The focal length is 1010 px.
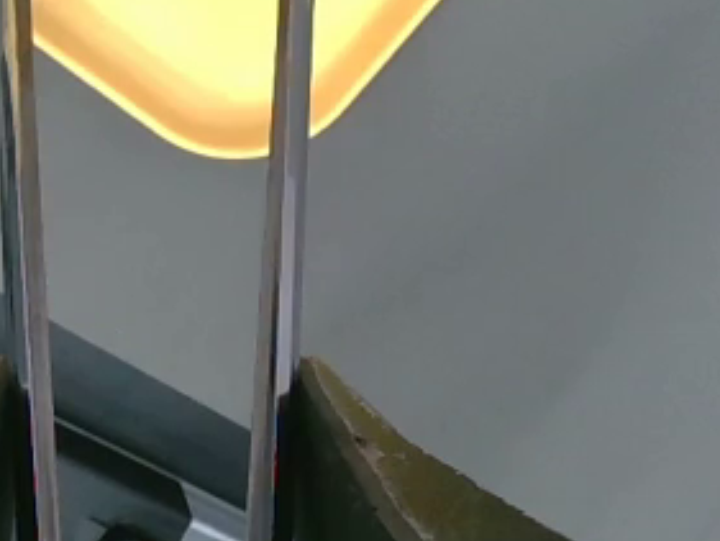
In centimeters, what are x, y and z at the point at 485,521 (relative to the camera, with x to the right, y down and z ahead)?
(1.1, 2.2, 9.1)

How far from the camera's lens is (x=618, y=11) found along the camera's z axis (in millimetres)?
291

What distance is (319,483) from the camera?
0.115 meters

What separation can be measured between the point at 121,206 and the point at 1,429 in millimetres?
162

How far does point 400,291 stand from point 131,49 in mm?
112

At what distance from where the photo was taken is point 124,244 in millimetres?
279

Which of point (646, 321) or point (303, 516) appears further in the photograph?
point (646, 321)

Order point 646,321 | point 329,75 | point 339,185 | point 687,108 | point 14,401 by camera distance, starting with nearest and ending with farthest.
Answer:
point 14,401, point 329,75, point 339,185, point 687,108, point 646,321

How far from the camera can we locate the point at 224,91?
26.5 centimetres

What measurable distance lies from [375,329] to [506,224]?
50 millimetres

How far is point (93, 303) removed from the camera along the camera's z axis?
285mm

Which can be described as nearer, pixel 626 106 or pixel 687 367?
pixel 626 106

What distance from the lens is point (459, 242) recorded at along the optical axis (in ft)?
1.022

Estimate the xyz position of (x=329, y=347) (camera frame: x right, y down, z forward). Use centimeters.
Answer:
(-1.0, 2.4, 31.6)

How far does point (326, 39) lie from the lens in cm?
26.6

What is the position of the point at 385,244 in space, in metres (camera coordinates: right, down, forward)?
(0.007, -0.008, 0.304)

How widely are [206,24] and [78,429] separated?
0.459 ft

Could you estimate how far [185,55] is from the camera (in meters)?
0.257

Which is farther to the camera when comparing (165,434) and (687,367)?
(687,367)

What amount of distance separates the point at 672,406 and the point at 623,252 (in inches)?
2.69

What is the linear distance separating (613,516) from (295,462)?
28.2 centimetres

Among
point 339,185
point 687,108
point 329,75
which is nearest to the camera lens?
point 329,75

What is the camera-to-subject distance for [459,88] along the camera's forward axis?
0.943 ft
